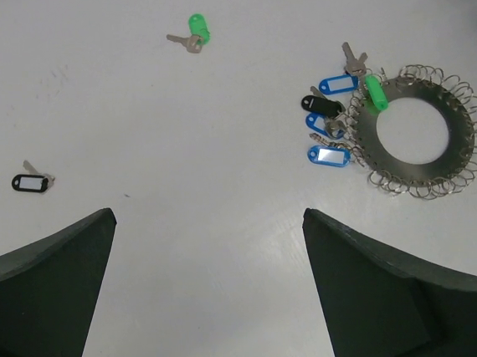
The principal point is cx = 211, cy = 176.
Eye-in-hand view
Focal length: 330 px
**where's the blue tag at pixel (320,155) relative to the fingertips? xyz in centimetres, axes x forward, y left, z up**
(23.9, -13.1, 4.3)

